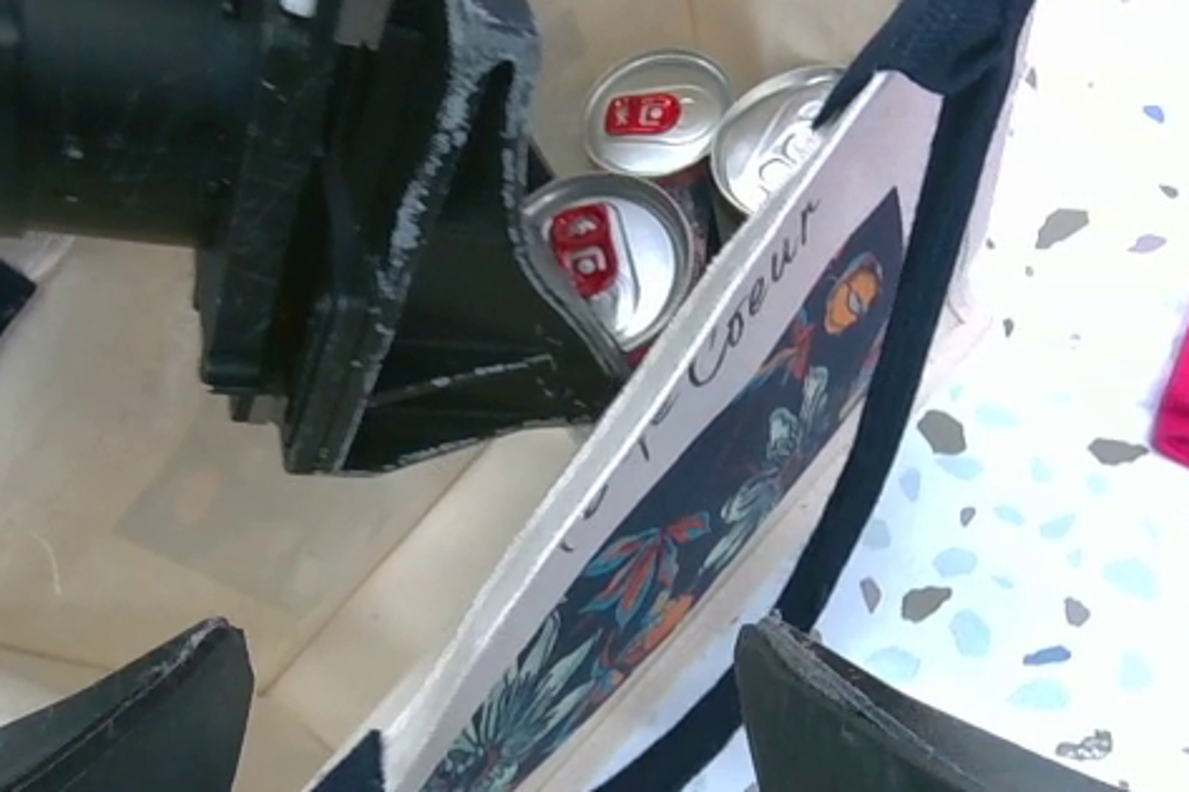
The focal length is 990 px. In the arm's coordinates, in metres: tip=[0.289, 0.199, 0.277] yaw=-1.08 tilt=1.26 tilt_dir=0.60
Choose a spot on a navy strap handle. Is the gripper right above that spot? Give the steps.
Navy strap handle: pixel (679, 760)
Going straight down, the gripper lands at: (634, 752)
Gap right in the picture ≈ 0.011 m
Gap up in the picture ≈ -0.003 m
Picture right, in the arm's axes = (cos(yaw), sin(yaw)) = (cos(-1.08), sin(-1.08)) = (0.471, -0.882)
Picture up, in the arm's axes = (-sin(yaw), cos(yaw)) = (0.882, 0.471)
Move = gap right × picture right + gap up × picture up = 0.011 × (0.471, -0.882) + (-0.003) × (0.882, 0.471) = (0.003, -0.011) m
New position = tip + move = (0.289, 0.199) + (0.003, -0.011) = (0.292, 0.188) m
Length of the move = √(0.003² + (-0.011)²) = 0.011 m
Lined up (within 0.02 m)? 0.011 < 0.02, so yes
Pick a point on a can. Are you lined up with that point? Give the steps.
Can: pixel (612, 247)
Going straight down, the gripper lands at: (634, 752)
Gap right in the picture ≈ 0.011 m (measured parallel to the ground, though from here the point appears left of the landing spot)
Gap up in the picture ≈ 0.108 m
Picture right, in the arm's axes = (cos(yaw), sin(yaw)) = (cos(-1.08), sin(-1.08)) = (0.471, -0.882)
Picture up, in the arm's axes = (-sin(yaw), cos(yaw)) = (0.882, 0.471)
Move = gap right × picture right + gap up × picture up = 0.011 × (0.471, -0.882) + 0.108 × (0.882, 0.471) = (0.100, 0.041) m
New position = tip + move = (0.289, 0.199) + (0.100, 0.041) = (0.389, 0.240) m
Length of the move = √(0.100² + 0.041²) = 0.108 m
Lined up (within 0.02 m)? 0.108 ≥ 0.02, so no
